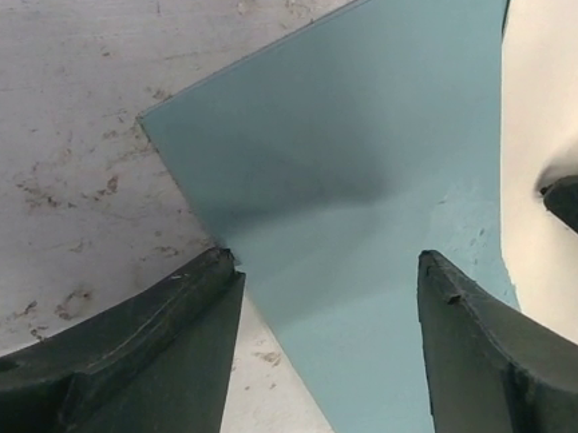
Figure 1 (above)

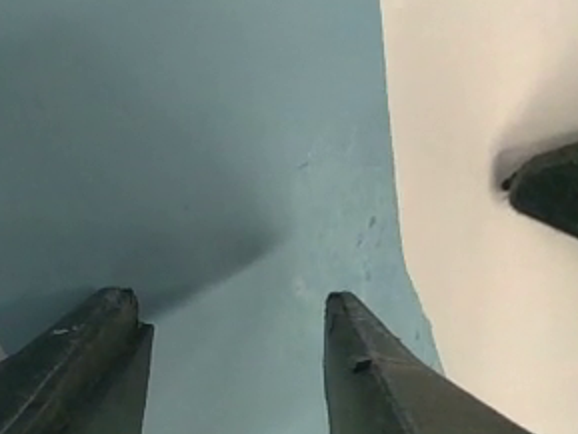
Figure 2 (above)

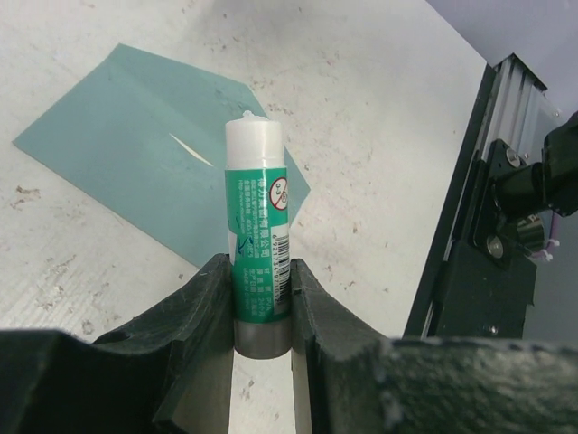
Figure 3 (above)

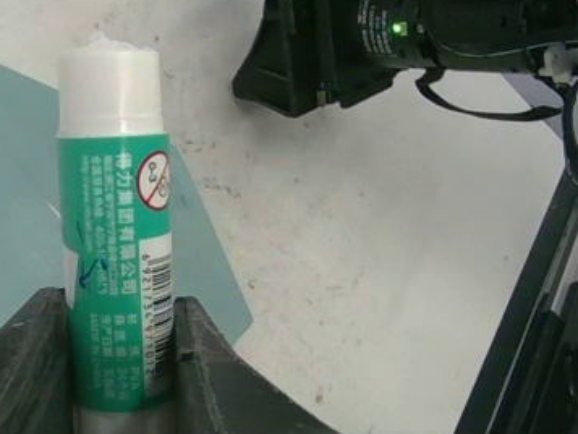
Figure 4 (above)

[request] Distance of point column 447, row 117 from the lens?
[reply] 66.1 cm
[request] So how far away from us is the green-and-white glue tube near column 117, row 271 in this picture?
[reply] 11.2 cm
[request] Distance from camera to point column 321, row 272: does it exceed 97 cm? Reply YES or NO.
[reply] NO
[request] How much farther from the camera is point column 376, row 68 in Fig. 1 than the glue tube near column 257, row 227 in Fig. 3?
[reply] 2.8 cm
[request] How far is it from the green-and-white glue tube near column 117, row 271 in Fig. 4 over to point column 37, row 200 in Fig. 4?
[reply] 29.4 cm
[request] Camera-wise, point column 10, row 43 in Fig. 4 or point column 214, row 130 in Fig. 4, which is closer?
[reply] point column 10, row 43 in Fig. 4
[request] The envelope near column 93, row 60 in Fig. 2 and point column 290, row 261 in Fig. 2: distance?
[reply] 6.0 cm
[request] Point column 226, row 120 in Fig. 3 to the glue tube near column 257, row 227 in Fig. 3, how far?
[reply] 28.6 cm
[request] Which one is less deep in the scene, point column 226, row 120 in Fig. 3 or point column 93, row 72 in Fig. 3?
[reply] point column 93, row 72 in Fig. 3
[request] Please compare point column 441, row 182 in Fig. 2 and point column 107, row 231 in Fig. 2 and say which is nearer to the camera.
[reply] point column 107, row 231 in Fig. 2
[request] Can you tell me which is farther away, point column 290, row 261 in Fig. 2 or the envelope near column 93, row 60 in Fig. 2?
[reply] point column 290, row 261 in Fig. 2
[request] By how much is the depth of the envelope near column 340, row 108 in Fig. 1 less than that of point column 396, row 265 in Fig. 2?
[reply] 5.1 cm
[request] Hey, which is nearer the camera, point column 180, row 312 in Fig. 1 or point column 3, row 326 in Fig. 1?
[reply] point column 180, row 312 in Fig. 1
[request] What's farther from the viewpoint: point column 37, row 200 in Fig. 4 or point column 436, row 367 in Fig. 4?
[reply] point column 436, row 367 in Fig. 4
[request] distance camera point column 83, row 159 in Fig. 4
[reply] 10.9 cm
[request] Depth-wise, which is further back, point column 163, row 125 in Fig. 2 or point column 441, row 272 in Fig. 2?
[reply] point column 441, row 272 in Fig. 2
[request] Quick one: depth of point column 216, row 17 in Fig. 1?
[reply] 11.6 cm
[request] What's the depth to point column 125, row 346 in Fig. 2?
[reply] 13.0 cm
